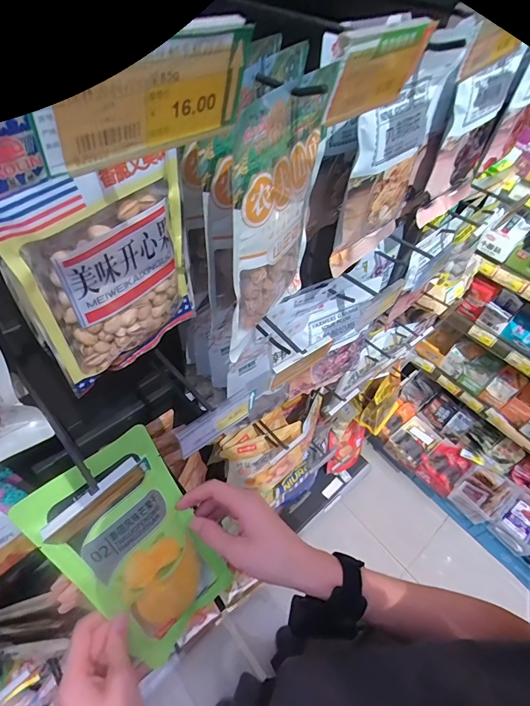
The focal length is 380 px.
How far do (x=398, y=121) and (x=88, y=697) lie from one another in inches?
22.93

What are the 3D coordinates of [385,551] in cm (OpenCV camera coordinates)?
(47.2, 77.9, 148.3)

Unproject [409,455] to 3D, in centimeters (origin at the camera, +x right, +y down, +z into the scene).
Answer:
(60.3, 42.6, 157.8)

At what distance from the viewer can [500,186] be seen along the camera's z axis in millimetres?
1017

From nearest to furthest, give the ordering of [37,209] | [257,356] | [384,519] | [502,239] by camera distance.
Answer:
[37,209]
[257,356]
[502,239]
[384,519]

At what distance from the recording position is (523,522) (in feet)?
4.717

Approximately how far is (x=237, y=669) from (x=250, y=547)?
1.270 meters

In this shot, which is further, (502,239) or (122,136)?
(502,239)

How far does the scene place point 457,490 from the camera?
1.489 meters

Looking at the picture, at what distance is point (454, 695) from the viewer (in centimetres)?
25.7

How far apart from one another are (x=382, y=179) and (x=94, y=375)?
0.338 meters

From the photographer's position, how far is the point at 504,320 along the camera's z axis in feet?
4.152

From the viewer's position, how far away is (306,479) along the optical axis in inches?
42.50

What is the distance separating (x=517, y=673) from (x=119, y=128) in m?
0.375

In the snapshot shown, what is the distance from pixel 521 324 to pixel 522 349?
84mm

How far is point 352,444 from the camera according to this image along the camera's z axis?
153.5cm

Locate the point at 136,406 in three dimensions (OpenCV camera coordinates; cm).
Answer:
(-23.3, 9.6, 68.5)

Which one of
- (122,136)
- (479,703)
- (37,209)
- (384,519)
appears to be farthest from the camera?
(384,519)

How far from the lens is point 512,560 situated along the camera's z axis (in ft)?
4.809

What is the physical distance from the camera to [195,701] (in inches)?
47.89

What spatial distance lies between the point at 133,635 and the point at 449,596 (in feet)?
1.085

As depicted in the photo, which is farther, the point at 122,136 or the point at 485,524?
the point at 485,524

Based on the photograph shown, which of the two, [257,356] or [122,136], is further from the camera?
[257,356]
